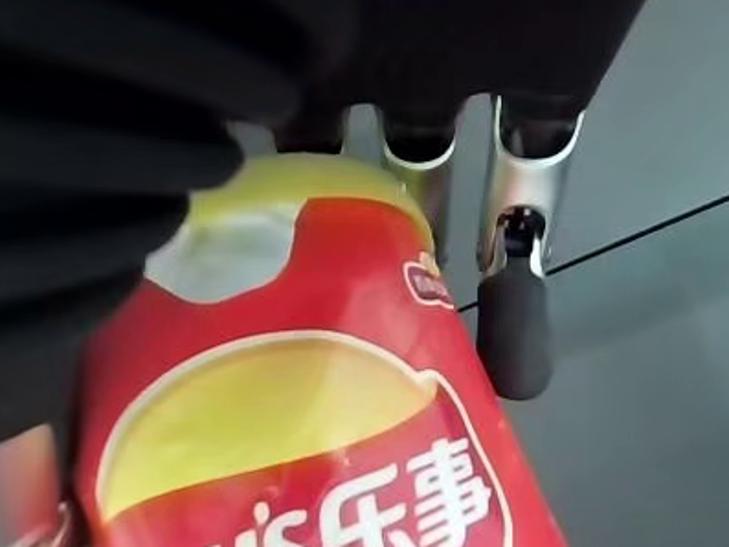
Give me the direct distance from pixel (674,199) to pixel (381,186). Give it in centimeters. I'd say 22.8 centimeters.
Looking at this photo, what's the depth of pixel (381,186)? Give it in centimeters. About 10.1 centimeters.
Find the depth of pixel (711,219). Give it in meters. Roughly 0.274 meters.
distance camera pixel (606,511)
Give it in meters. 0.246 meters.
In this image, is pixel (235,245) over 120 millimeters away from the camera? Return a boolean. false
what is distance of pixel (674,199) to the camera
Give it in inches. Roughly 11.0 inches from the viewpoint.
